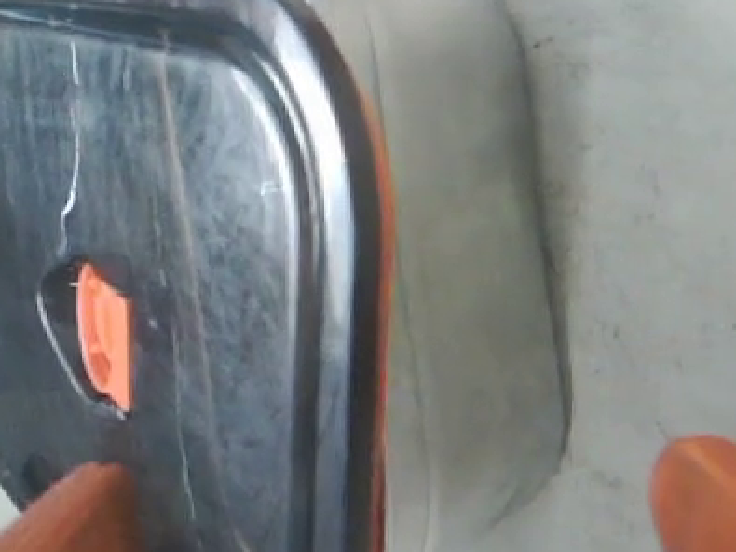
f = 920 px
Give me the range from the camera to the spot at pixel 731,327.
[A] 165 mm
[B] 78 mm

A

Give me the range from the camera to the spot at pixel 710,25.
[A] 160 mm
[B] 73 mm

A

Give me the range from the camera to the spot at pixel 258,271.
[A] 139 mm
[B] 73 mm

A

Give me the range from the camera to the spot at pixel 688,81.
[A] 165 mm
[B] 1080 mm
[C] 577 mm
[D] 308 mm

A

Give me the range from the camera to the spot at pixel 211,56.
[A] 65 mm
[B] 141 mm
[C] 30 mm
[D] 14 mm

B

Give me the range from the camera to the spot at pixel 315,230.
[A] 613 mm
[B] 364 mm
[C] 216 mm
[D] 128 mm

D

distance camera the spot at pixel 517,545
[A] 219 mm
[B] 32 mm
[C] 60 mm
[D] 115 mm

A

